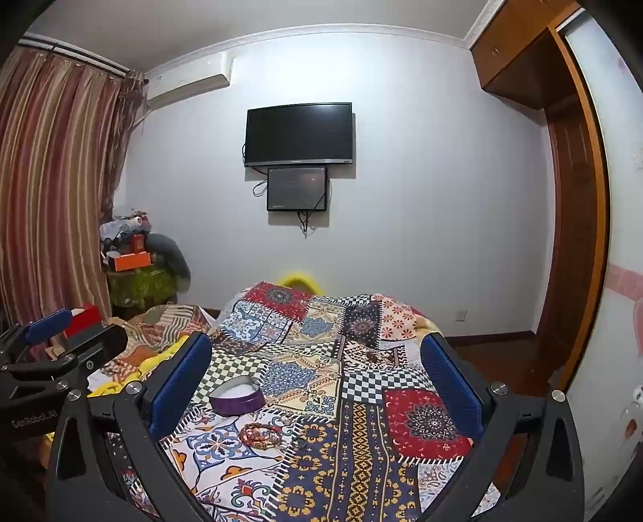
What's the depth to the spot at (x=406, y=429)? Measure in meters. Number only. 0.34
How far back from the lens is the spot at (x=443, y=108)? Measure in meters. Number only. 1.34
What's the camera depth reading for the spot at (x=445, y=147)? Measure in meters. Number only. 1.41
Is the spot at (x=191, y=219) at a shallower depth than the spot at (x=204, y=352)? No
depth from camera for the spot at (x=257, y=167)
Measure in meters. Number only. 1.61
